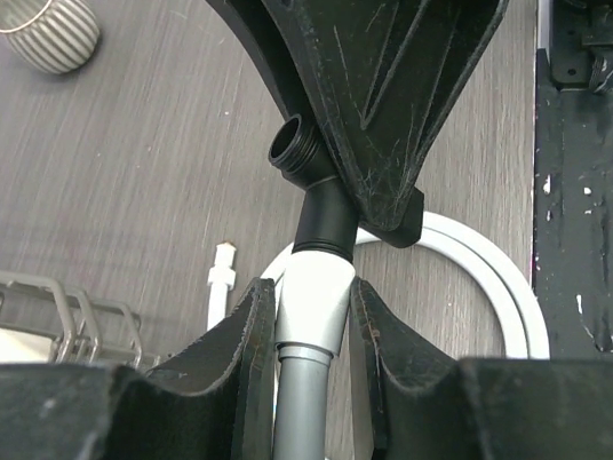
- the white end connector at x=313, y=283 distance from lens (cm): 12.8
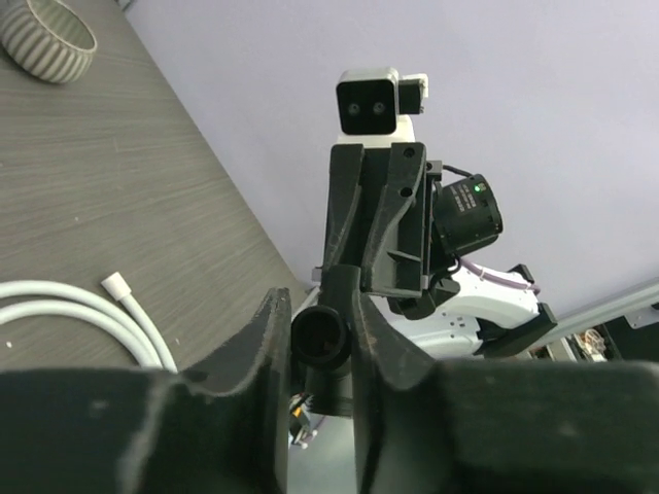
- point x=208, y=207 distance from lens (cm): 71.7
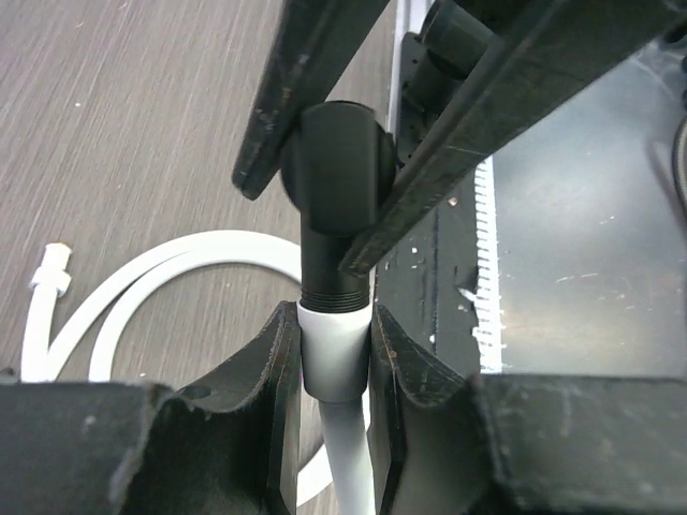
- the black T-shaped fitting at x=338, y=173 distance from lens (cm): 8.0
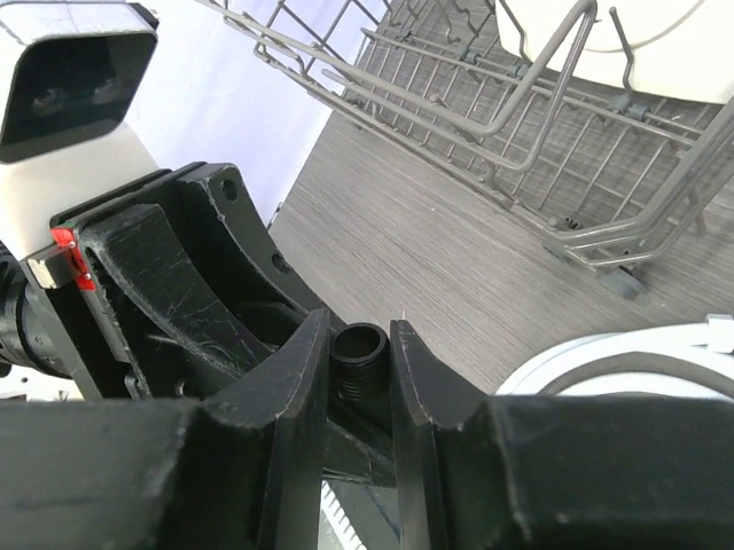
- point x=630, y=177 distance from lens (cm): 35.5
